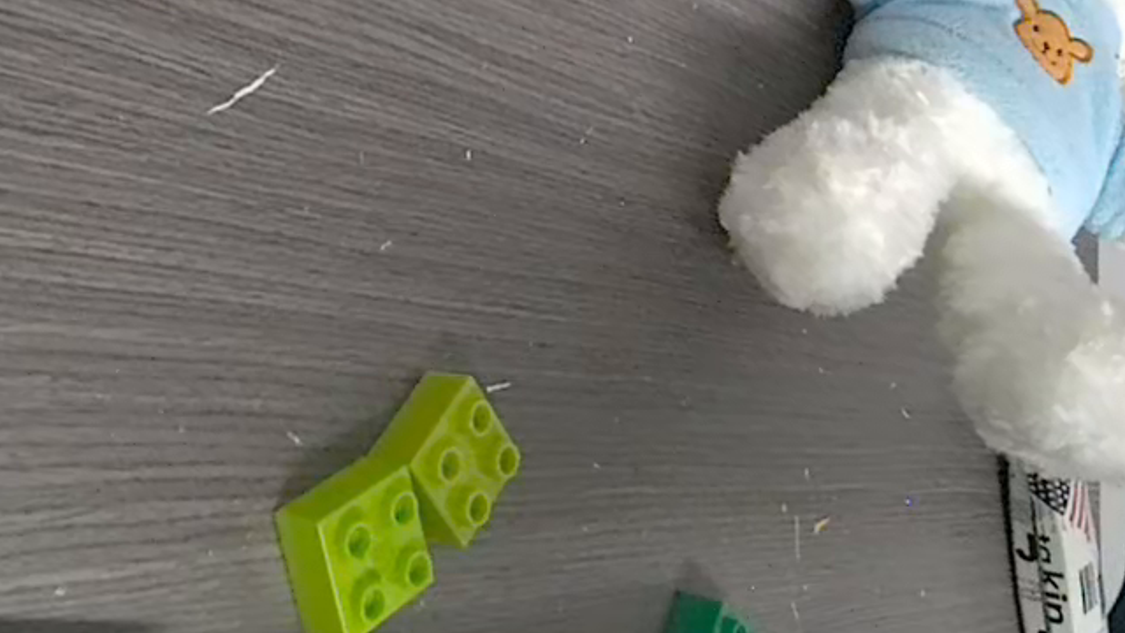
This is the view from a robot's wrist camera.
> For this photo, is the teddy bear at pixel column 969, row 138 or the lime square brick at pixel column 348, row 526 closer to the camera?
The lime square brick, I think.
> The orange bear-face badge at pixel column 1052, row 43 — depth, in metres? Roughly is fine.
The camera is 0.49 metres from the orange bear-face badge at pixel column 1052, row 43.
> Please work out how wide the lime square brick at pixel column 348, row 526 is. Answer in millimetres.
I'd put it at 36 millimetres.
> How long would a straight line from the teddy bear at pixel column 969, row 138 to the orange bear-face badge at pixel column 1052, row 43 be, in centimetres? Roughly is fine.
Best guess: 6 centimetres.
